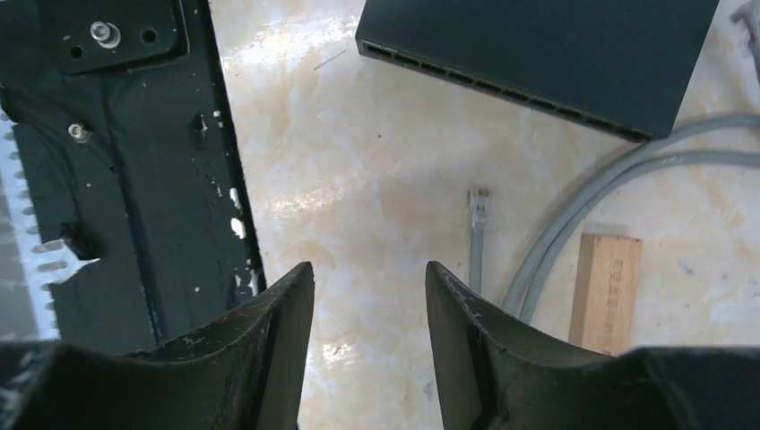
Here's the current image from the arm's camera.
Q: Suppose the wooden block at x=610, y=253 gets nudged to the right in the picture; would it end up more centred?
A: no
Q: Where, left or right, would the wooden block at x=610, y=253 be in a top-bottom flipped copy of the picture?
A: right
